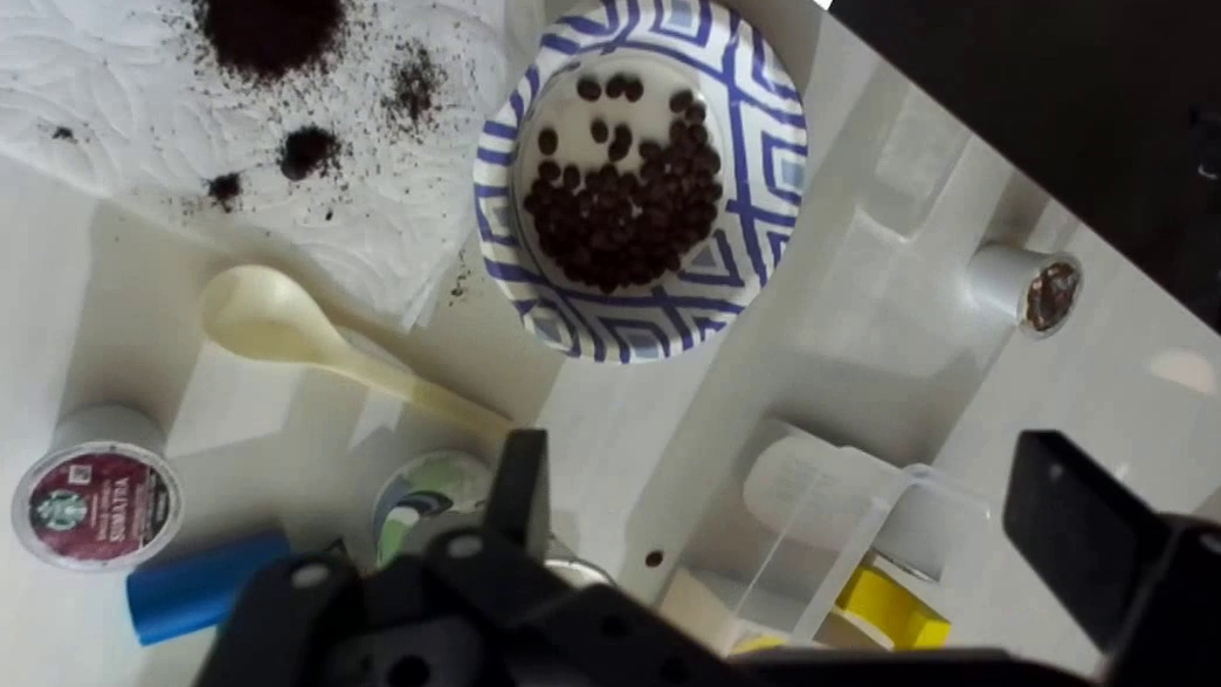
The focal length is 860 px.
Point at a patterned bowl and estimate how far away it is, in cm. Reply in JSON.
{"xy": [657, 35], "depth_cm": 33.3}
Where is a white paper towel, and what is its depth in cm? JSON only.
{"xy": [28, 43], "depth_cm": 27.5}
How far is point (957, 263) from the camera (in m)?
0.487
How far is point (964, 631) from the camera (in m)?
0.636
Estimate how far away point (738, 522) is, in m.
0.492
